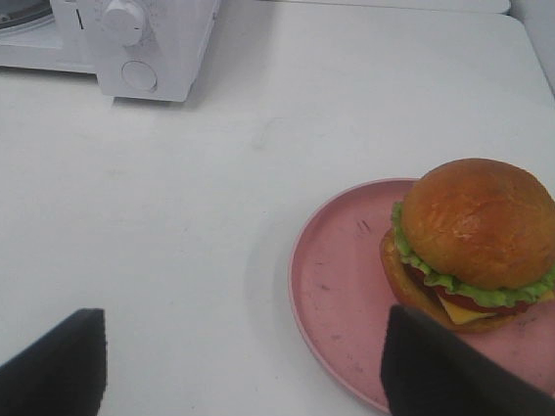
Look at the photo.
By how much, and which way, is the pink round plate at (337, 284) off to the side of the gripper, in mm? right: 78 millimeters
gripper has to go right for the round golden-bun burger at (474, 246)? yes
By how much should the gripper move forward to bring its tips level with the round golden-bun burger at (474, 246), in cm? about 16.0 centimeters
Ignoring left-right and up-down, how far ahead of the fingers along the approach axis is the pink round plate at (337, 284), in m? about 0.237 meters
